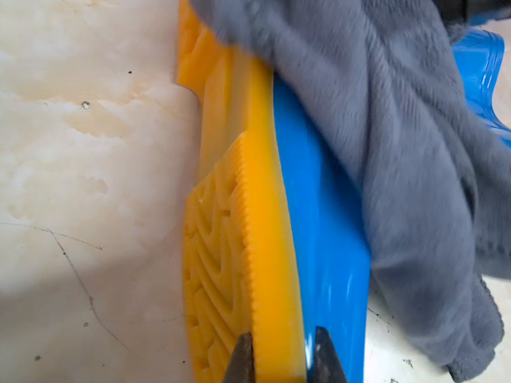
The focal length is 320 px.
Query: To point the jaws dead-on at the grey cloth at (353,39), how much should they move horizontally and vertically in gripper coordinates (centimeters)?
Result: 2 centimeters right / 8 centimeters up.
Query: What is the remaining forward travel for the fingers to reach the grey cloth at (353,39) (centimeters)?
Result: 4 centimeters.
